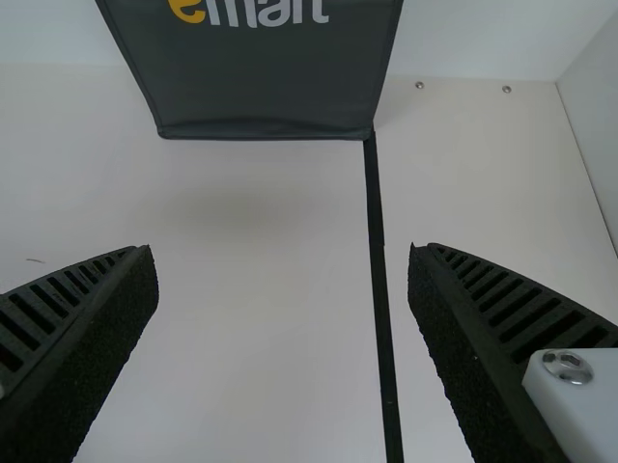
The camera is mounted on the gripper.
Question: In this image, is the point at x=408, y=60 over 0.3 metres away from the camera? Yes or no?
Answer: Yes.

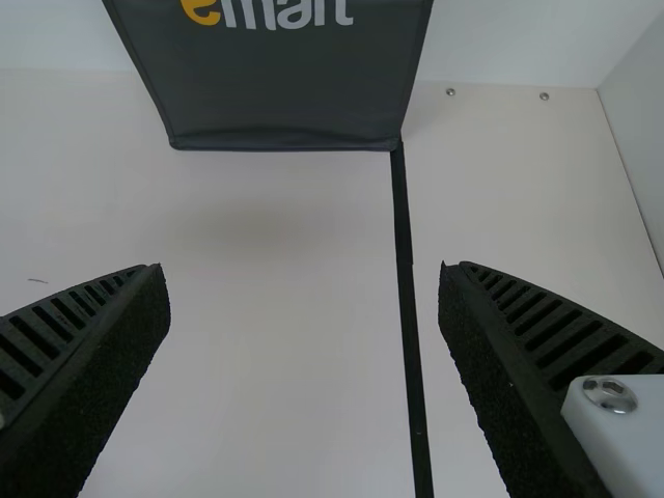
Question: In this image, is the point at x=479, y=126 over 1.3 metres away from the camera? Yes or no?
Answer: No.

